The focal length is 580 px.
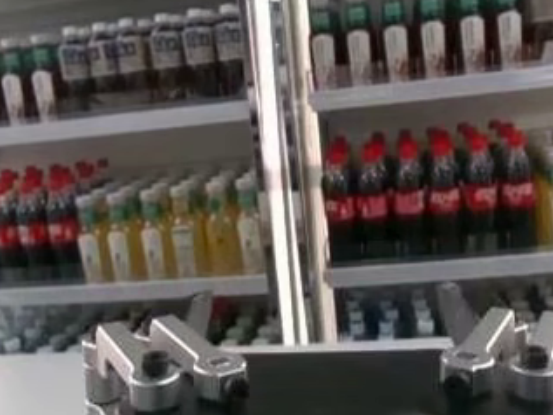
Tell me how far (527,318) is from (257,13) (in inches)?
31.85

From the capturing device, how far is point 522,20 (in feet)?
3.591

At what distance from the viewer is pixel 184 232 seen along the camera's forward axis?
1.247 m

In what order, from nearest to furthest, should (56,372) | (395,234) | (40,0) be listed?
(56,372) < (395,234) < (40,0)

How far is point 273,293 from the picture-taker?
110.6 cm

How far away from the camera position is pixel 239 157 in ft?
5.048

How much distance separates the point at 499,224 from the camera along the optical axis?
1132 mm

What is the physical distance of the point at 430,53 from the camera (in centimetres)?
112.2

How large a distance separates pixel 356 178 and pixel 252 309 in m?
0.450

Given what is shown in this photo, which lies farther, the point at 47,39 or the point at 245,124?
the point at 245,124

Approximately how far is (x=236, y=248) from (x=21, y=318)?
26.27 inches

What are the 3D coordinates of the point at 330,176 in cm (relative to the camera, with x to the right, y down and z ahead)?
(11.1, -6.2, 116.2)

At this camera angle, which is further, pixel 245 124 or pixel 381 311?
pixel 245 124

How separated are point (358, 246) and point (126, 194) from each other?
51.9 cm

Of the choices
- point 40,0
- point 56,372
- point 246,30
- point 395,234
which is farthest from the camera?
point 40,0

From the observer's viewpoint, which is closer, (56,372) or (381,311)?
(56,372)

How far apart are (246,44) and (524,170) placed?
0.579 metres

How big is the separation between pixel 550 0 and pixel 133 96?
882 mm

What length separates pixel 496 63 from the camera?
1111 millimetres

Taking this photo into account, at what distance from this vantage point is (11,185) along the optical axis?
4.553 ft

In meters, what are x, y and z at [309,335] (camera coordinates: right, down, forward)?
(0.067, 0.249, 1.145)

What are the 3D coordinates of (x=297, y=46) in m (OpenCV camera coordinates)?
(0.043, -0.322, 1.138)

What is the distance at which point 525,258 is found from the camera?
109.1cm
